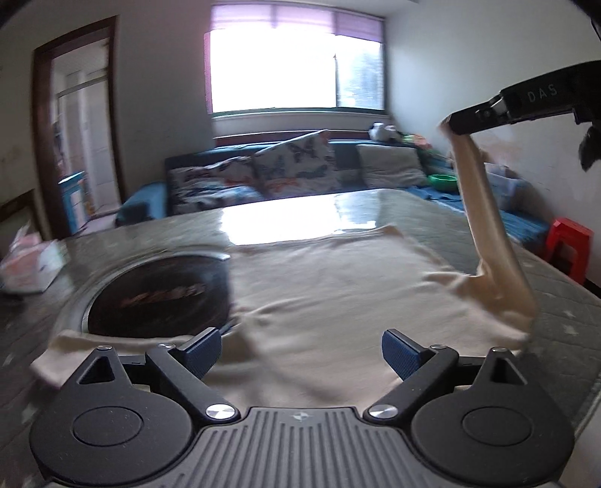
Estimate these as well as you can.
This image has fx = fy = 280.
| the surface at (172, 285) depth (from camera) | 32.0 cm |
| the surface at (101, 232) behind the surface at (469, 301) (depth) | 24.2 cm |
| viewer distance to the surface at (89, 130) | 207.9 cm |
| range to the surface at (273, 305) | 27.6 cm |
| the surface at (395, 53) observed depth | 230.9 cm |
